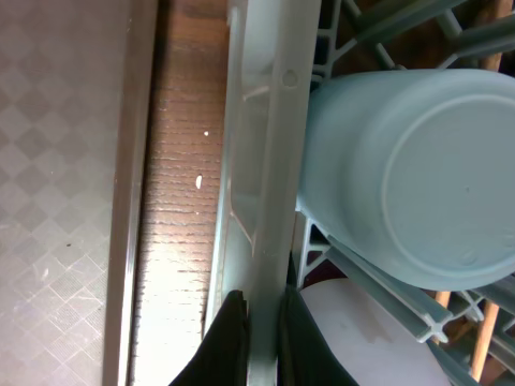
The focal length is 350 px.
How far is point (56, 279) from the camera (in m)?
0.175
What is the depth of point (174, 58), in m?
0.165
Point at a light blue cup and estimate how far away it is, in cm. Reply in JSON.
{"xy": [437, 181], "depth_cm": 8.0}
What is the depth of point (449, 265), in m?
0.083
